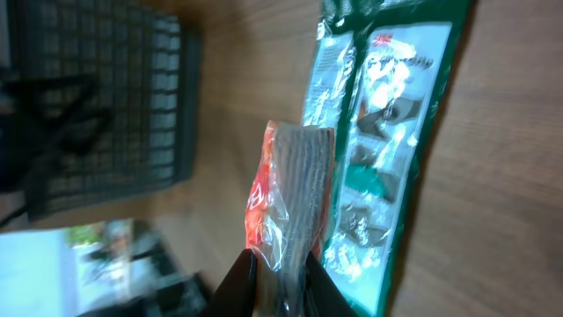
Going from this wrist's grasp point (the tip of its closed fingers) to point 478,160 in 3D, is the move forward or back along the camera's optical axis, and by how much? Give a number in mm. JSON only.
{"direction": "forward", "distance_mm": 93}

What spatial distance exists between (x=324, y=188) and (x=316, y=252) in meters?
0.021

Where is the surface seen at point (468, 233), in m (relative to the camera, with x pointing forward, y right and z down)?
(0.195, 0.131, 0.052)

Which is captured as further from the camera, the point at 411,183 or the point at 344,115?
the point at 344,115

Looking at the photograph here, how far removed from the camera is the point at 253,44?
39.2cm

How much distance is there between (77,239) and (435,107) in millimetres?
2090

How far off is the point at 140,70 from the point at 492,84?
49.4 cm

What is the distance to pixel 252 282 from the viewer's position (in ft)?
0.244

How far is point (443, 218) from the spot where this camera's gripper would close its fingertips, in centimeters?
16.6

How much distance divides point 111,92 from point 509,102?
514 millimetres

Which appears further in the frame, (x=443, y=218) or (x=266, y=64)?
(x=266, y=64)

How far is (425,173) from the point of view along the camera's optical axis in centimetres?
21.6

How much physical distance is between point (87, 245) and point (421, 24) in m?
2.152

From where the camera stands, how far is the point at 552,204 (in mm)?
161

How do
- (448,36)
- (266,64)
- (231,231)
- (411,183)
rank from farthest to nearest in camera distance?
(231,231) → (266,64) → (411,183) → (448,36)

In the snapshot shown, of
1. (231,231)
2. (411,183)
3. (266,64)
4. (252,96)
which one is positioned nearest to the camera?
(411,183)

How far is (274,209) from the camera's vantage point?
9.5 centimetres

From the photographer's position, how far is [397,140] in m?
0.219

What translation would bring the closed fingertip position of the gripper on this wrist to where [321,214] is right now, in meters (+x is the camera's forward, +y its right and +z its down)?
(0.002, 0.015, -0.016)

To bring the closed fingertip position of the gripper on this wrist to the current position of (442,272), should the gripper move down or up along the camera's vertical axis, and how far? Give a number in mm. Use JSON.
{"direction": "down", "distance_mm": 50}

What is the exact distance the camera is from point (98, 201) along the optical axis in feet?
1.626

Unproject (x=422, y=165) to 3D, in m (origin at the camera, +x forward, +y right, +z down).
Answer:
(0.217, 0.110, 0.006)

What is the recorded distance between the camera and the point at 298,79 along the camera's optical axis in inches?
12.75

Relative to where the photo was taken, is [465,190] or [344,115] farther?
[344,115]

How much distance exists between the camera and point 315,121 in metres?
0.287

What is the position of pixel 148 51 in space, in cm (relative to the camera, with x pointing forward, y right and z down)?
(48.8, -22.4, -18.3)

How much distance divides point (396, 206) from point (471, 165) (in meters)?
0.060
